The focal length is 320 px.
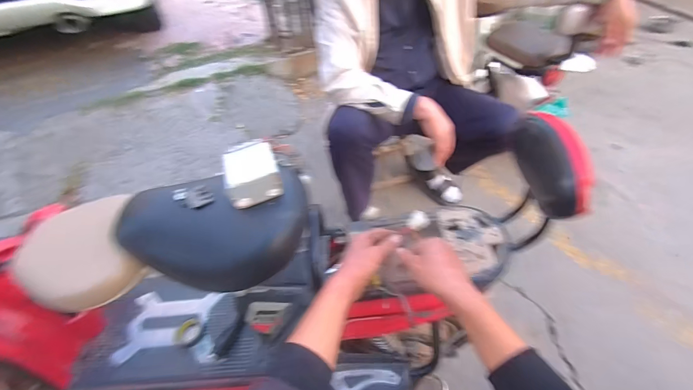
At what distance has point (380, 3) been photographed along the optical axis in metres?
0.887

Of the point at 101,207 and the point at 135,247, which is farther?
the point at 101,207

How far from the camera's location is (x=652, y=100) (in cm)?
173.2

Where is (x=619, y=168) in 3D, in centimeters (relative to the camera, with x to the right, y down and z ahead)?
(129.1, -12.6, 149.7)

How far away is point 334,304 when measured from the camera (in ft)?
1.431

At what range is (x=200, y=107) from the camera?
1.735 metres

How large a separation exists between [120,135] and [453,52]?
153.5 centimetres

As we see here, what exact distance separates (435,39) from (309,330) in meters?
0.945

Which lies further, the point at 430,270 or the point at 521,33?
the point at 521,33

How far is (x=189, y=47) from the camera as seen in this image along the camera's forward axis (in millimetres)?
2243

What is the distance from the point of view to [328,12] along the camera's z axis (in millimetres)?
846

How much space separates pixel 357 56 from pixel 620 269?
1.086 m

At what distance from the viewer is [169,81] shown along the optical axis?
5.721 feet

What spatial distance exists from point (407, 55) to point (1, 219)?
179.1 centimetres

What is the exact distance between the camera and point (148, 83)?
1.691m

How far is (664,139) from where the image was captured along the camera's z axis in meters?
1.462

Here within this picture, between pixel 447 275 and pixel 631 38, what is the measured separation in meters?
2.659

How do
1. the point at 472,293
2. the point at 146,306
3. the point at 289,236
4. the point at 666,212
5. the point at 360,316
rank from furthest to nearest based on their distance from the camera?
1. the point at 666,212
2. the point at 146,306
3. the point at 360,316
4. the point at 289,236
5. the point at 472,293

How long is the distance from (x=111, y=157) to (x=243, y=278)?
4.623 ft

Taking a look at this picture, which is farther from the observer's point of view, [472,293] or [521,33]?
[521,33]

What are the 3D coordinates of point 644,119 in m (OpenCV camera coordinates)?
(1.491, -0.376, 1.583)

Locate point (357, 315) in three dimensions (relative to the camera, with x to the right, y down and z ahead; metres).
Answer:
(0.017, 0.191, 0.503)

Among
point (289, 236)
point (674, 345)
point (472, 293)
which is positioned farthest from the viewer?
point (674, 345)
